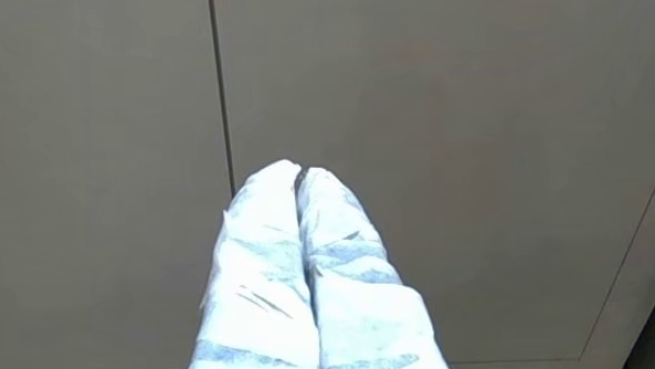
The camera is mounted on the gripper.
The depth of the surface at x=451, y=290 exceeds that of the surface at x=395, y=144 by 16.5 centimeters.
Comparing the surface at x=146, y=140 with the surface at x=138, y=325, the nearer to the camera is the surface at x=146, y=140.
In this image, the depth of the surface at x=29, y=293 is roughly 86.1 centimeters.
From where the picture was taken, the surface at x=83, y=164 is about 73.3 centimeters away.
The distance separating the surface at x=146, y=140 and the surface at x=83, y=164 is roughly 7.6 centimeters.
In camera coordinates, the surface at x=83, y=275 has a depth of 84.8 centimeters.
